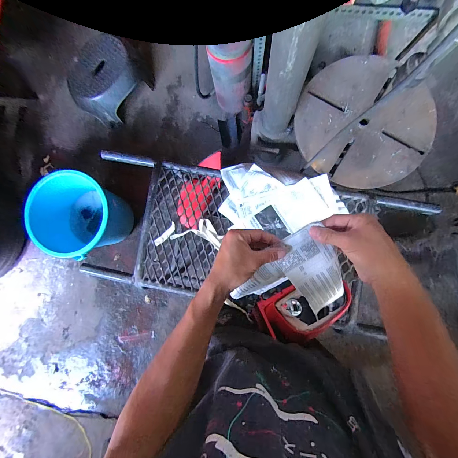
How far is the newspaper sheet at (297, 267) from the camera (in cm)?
37.3
